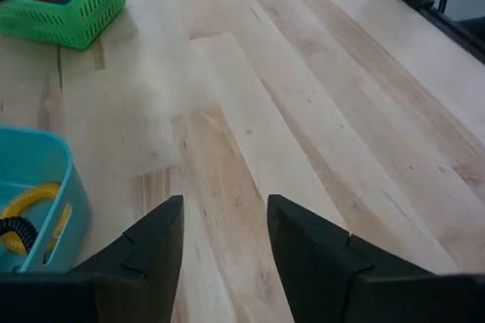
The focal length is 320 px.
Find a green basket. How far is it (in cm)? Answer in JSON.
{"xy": [67, 25], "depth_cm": 28.9}
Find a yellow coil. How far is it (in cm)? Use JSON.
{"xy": [42, 192], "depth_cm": 21.7}
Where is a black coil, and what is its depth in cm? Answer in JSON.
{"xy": [16, 224], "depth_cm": 18.8}
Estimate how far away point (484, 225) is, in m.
0.193
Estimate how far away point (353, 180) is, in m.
0.216
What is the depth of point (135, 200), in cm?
21.9
